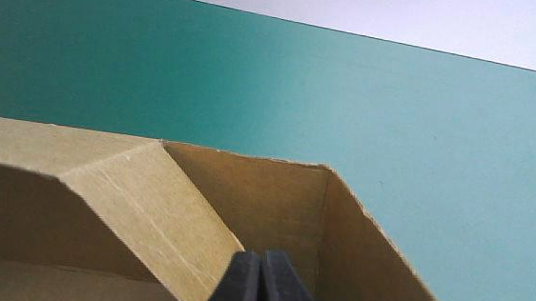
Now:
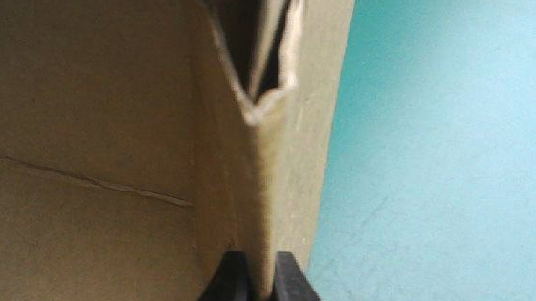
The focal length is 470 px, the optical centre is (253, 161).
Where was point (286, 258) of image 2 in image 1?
on the gripper
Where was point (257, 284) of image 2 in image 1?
on the gripper
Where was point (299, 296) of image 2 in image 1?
on the gripper
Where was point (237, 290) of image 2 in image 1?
on the gripper
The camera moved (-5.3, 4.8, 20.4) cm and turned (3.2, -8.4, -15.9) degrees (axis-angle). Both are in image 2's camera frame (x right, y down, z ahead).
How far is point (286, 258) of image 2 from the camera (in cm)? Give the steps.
In image 1: it moves with the camera, so can't triangulate
Depth by eye ≈ 11.4 cm
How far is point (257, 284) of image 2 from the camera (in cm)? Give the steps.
In image 1: it moves with the camera, so can't triangulate
Depth by eye ≈ 10.5 cm
